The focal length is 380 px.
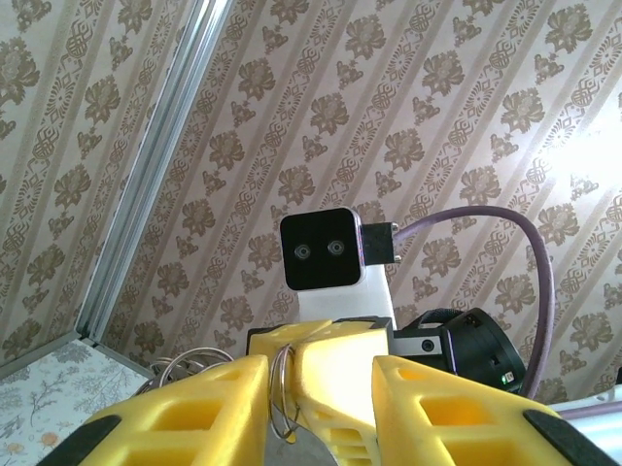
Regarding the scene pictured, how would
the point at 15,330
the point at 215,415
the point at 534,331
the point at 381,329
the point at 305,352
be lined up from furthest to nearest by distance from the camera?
1. the point at 534,331
2. the point at 15,330
3. the point at 381,329
4. the point at 305,352
5. the point at 215,415

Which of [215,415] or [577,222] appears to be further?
[577,222]

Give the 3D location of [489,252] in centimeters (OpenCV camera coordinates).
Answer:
(29.8, 3.3, 64.2)

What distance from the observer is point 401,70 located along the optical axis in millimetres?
621

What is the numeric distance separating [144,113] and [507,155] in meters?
0.607

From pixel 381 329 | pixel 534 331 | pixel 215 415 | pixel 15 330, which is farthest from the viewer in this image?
pixel 534 331

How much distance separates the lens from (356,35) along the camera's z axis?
62.2 centimetres

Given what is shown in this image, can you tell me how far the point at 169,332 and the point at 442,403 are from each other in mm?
764

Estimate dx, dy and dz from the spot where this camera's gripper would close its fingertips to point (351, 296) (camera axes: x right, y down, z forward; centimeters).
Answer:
(1.8, -0.1, 10.9)

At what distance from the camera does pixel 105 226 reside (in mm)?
680

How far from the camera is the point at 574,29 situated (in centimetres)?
57.8

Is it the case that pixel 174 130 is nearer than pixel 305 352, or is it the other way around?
pixel 305 352

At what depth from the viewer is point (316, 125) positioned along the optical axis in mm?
652

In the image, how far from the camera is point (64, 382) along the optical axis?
59.2 cm

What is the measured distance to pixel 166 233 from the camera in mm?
720

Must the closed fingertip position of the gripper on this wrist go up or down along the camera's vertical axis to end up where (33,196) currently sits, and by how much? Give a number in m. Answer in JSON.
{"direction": "up", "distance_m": 0.084}

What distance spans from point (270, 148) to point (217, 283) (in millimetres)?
274

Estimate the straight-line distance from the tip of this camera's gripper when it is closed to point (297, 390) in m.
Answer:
0.012

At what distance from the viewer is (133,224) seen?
2.329 feet

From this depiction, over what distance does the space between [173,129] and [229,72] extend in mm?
142

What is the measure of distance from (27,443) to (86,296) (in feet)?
0.963

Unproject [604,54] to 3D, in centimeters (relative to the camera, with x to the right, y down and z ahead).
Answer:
(44.6, -27.5, 57.7)

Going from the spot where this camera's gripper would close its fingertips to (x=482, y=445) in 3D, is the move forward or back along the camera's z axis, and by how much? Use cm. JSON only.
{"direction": "back", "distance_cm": 3.6}

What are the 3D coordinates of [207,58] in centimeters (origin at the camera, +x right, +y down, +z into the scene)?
(-18.7, -30.6, 65.8)

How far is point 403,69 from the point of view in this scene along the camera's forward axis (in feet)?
2.034

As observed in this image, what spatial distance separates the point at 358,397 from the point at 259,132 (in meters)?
0.612

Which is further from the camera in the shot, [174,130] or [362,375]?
[174,130]
